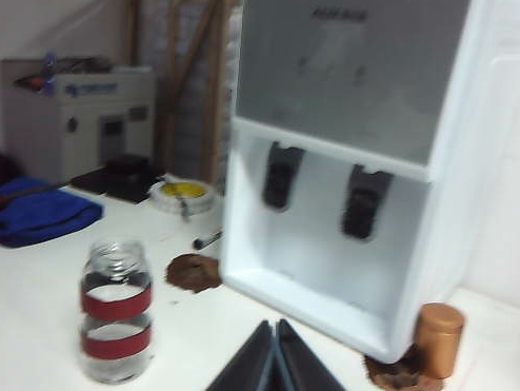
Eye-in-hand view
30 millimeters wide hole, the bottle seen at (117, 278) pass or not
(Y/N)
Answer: N.
